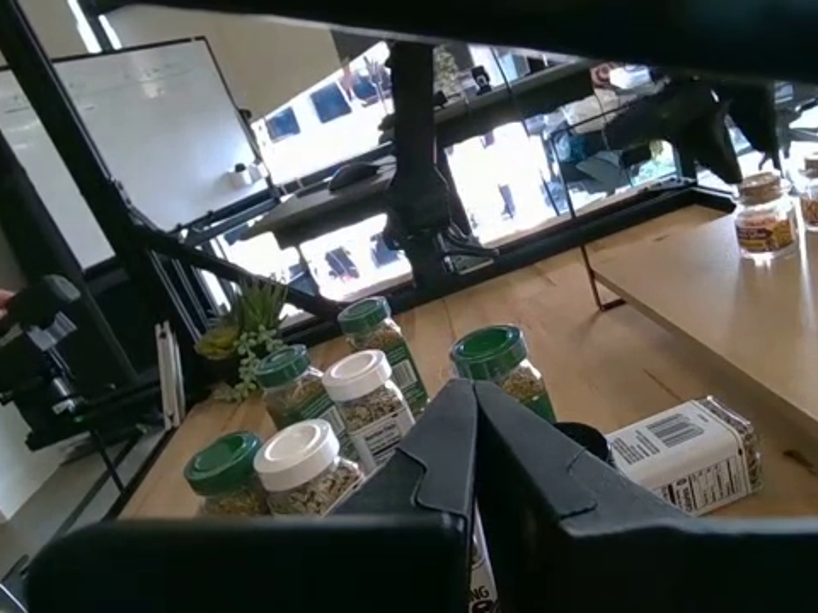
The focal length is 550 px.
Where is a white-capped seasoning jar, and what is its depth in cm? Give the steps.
Pixel: (363, 390)
Opposite edges: (344, 421), (401, 394)
Size in the image = sqrt((401 - 344)**2 + (421 - 394)**2) = 63 px
Actual size ~ 4.1 cm
Depth = focal length * actual size / size in the image = 550 * 4.1 / 63 = 35.8 cm
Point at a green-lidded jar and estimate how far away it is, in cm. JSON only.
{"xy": [488, 355], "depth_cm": 30.7}
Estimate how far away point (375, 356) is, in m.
0.360
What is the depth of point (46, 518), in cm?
258.2
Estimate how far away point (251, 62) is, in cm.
242.8
